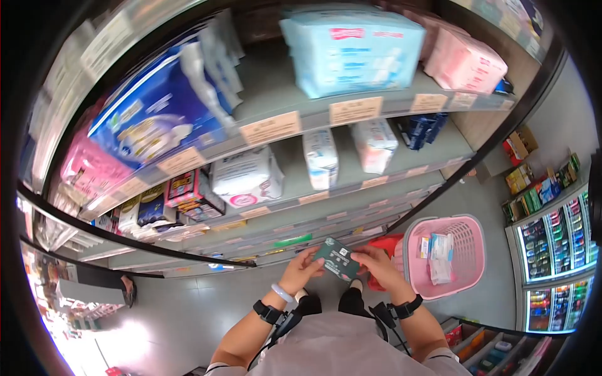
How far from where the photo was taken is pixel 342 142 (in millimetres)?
390

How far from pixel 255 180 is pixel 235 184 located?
35 millimetres

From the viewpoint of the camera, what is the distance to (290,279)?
0.375m

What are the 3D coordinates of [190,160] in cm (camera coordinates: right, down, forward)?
(-13.1, -4.0, 17.6)

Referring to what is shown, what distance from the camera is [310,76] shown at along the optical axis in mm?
160

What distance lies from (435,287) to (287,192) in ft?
2.542

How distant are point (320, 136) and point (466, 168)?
1.448 feet

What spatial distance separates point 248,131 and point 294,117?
45 millimetres

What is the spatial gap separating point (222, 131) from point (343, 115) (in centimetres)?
12.0

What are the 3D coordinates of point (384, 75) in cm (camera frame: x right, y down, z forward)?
(7.3, -12.2, 15.4)

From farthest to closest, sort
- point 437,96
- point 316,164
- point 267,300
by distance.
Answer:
point 267,300 → point 316,164 → point 437,96

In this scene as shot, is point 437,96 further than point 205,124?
Yes

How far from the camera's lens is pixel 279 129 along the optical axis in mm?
179

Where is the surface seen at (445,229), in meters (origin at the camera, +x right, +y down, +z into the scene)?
(0.639, 0.157, 0.750)

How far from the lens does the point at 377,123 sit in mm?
307

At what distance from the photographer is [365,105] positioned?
0.173m

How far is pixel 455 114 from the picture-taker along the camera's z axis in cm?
39.4

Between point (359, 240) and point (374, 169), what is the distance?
951 millimetres

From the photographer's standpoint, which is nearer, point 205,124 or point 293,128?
point 205,124

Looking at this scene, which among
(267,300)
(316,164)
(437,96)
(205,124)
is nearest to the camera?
(205,124)

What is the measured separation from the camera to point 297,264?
0.400m

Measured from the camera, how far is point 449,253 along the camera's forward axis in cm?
72.9

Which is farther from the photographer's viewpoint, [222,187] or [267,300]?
[267,300]
